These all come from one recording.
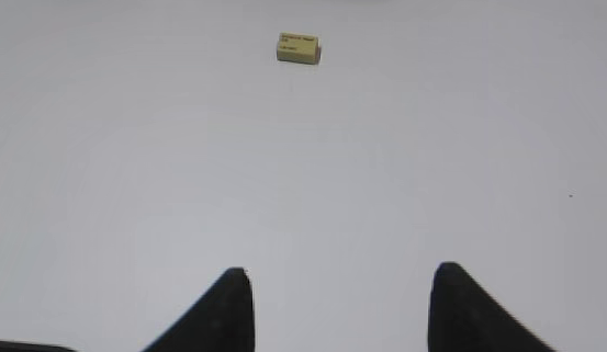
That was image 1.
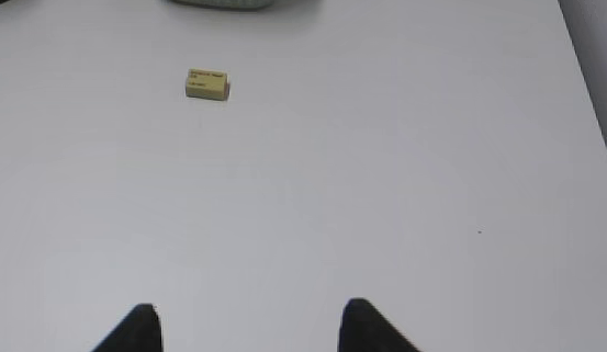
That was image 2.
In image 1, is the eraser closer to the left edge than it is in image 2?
No.
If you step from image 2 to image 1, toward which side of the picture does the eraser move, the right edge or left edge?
Right edge.
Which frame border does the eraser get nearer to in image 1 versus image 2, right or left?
Right.
